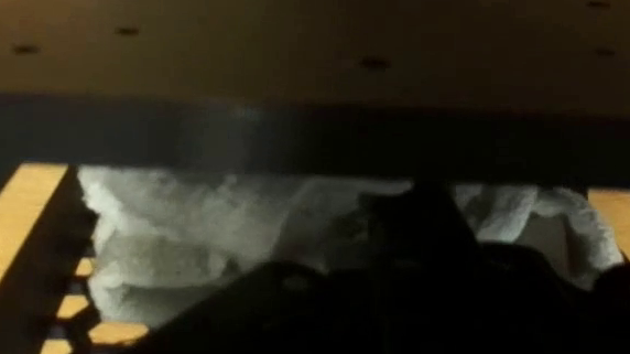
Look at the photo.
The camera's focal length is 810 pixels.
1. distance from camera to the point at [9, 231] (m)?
About 0.26m
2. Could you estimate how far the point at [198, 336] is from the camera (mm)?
About 109mm
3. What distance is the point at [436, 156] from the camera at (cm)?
About 10cm
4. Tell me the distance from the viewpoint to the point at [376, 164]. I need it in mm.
About 104mm
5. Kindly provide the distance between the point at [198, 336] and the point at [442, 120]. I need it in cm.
About 4cm
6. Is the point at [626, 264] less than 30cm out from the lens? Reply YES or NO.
YES
